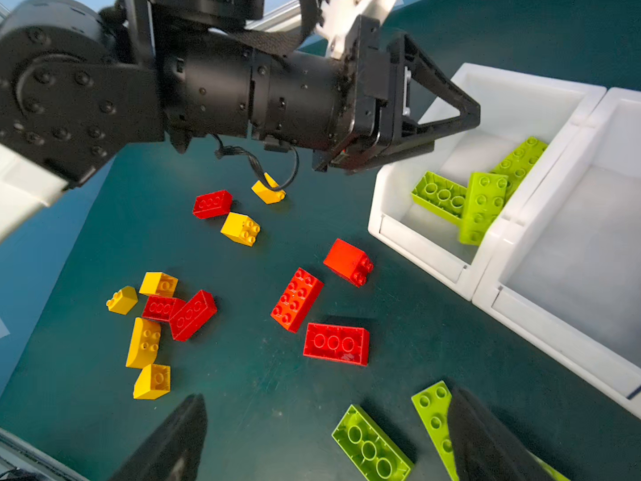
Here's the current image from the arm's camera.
Operator: Is the gripper on the left-hand side of the red lego at (302, 290)?
1) Yes
2) No
Robot: 2) No
Operator: Given the red lego at (302, 290), is the green brick at (436, 194) left or right of it in the image?
1) left
2) right
Robot: 2) right
Operator: Can you tell if your hand is to the left of the green lego at (380, 460)?
1) Yes
2) No
Robot: 1) Yes
Operator: Would the fingertips stop short of being level with the red lego at (302, 290) if the gripper moved 51 cm the way it points?
1) Yes
2) No
Robot: 2) No
